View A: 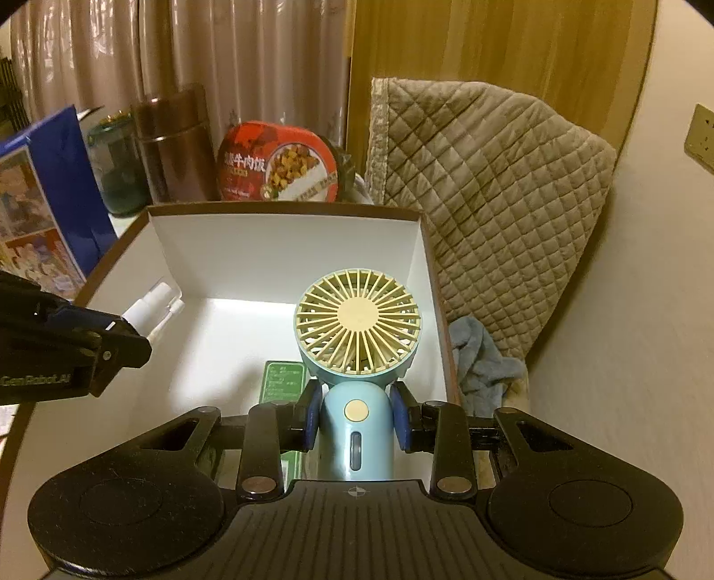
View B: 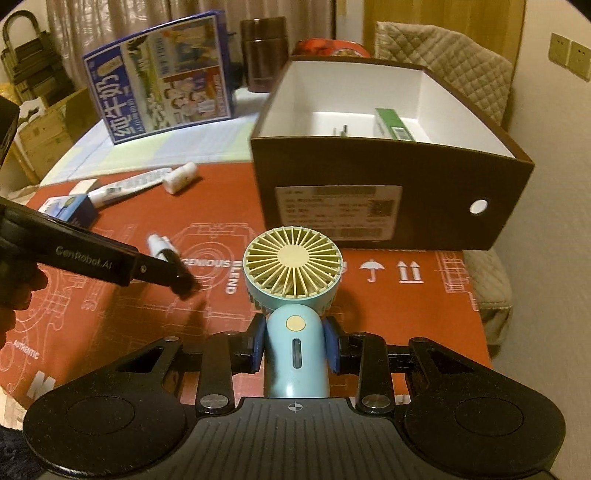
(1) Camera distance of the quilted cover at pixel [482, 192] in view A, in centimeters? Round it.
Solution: I'd say 45 cm.
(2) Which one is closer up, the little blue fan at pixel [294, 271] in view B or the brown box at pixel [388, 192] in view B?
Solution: Going with the little blue fan.
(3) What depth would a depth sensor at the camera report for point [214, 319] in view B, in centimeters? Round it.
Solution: It's roughly 22 cm from the lens.
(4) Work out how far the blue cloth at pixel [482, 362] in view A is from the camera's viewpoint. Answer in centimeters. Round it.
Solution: Depth: 56 cm.
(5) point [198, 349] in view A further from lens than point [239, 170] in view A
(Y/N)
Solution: N.
